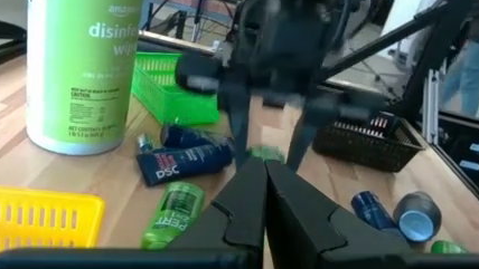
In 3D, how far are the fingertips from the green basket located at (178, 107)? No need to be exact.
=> 39 centimeters
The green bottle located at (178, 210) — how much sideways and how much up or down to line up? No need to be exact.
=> 6 centimeters to the left, 13 centimeters down
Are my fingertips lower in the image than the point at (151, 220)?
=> no
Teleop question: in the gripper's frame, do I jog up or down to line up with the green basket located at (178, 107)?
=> down
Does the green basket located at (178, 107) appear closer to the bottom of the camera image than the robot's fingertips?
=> no
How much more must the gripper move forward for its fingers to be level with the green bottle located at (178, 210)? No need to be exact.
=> 17 centimeters
